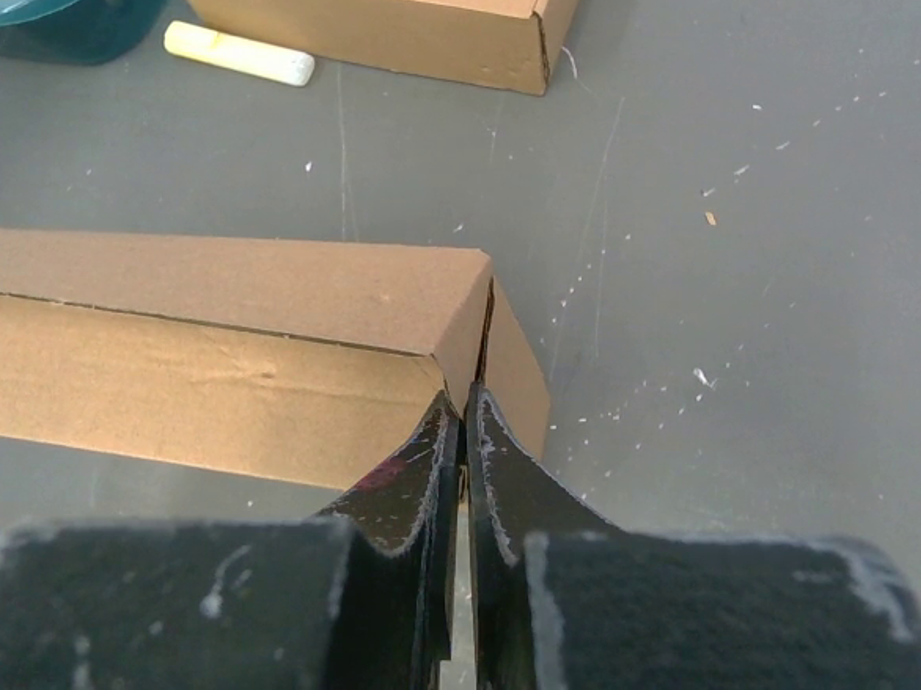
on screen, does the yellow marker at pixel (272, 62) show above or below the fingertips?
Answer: Above.
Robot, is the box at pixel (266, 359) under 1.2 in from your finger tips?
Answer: Nope.
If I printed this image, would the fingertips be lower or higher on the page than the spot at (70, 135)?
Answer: Lower.
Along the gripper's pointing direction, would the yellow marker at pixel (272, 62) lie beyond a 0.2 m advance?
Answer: Yep.
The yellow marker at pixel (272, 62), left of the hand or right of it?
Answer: Left.
